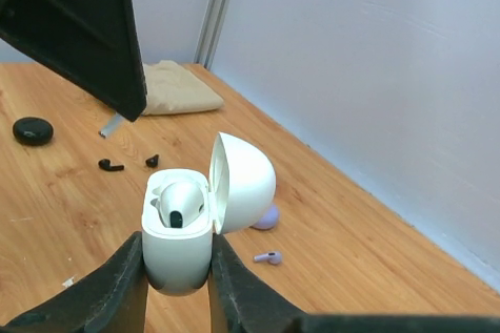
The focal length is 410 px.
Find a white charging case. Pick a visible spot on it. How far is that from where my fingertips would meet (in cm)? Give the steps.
Where the fingertips would meet: at (179, 243), depth ≈ 14.9 cm
White charging case: at (238, 192), depth ≈ 11.4 cm
Ahead = object depth - fingertip depth = 11.4 - 14.9 = -3.5 cm
Right of the fingertips ≈ 1.8 cm
Down from the fingertips ≈ -1.9 cm
Distance = sqrt(ahead^2 + right^2 + down^2) = sqrt((-3.5)^2 + 1.8^2 + (-1.9)^2) = 4.4 cm
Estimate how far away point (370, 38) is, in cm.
63.0
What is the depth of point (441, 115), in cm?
56.6
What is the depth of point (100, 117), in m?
0.62
